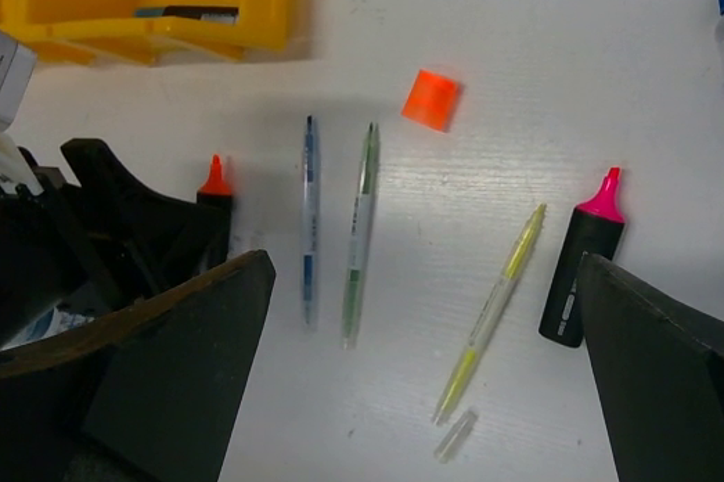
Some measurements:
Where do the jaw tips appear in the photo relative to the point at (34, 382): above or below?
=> In the photo, the jaw tips are above the point at (34, 382).
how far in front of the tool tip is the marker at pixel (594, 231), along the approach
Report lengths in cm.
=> Something like 8.8 cm.
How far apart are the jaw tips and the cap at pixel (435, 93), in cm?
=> The gap is 19.4 cm.
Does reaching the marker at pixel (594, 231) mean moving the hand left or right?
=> Right, as far as I can tell.
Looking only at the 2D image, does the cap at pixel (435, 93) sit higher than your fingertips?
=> Yes.
